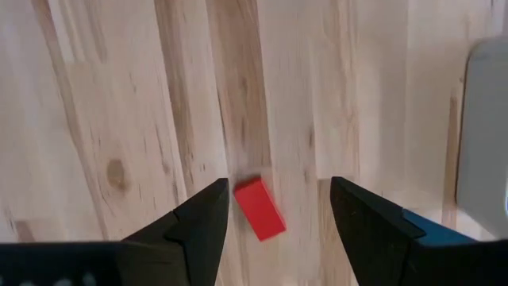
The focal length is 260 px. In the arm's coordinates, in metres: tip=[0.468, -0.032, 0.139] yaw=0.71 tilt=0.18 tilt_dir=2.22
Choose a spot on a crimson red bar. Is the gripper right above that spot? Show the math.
Crimson red bar: at (259, 208)
Where the gripper would land: (268, 137)
Offset right in the image ≈ -0.008 m
Offset up in the image ≈ -0.068 m
Image right, in the arm's axes = (cos(yaw), sin(yaw)) = (cos(0.71), sin(0.71)) = (0.758, 0.652)
Image up, in the arm's axes = (-sin(yaw), cos(yaw)) = (-0.652, 0.758)
Move = offset right × image right + offset up × image up = -0.008 × (0.758, 0.652) + (-0.068) × (-0.652, 0.758) = (0.038, -0.057) m
Target = tip + move = (0.468, -0.032) + (0.038, -0.057) = (0.506, -0.089) m
Length of the move = √(0.038² + (-0.057)²) = 0.069 m
Lined up (within 0.02 m)? 0.069 ≥ 0.02, so no
